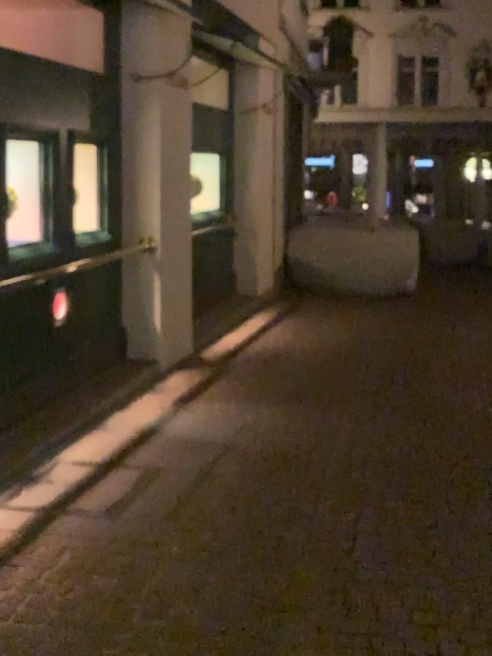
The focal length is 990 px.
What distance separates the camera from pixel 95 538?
4.19 meters

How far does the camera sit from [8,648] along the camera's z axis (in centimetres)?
331

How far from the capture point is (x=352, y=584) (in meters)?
3.88

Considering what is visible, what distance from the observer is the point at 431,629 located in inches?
139

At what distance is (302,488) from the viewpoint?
4909 millimetres

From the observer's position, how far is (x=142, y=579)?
384cm

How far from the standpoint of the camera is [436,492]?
4.92 metres
